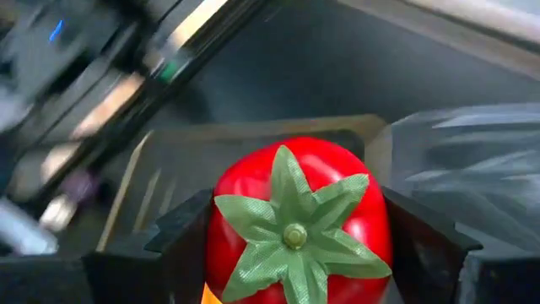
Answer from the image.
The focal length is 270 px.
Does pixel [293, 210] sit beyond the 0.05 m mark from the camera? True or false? True
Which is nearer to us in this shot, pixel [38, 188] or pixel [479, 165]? Pixel [479, 165], it seems.
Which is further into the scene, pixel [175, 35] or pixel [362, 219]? Pixel [175, 35] is further away.
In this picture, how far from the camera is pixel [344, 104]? Close to 0.387 m.
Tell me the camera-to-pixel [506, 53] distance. Roughly 0.319 m from the viewpoint.
